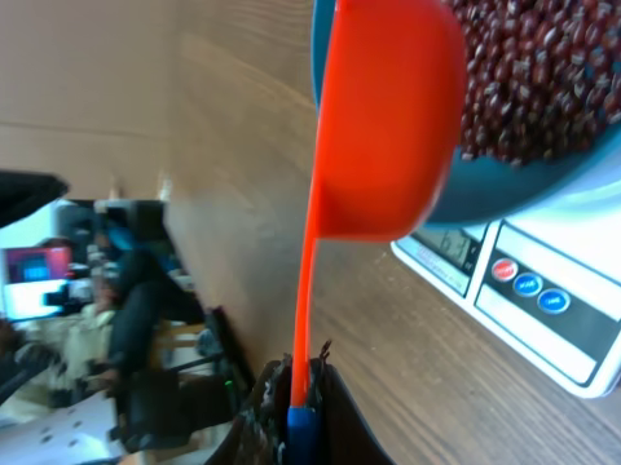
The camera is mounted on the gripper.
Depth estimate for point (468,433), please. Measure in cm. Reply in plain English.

Roughly 26.4 cm from the viewpoint.

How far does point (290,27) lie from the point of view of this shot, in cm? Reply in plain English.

That's 44.1 cm.

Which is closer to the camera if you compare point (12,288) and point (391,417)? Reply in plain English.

It looks like point (391,417) is nearer.

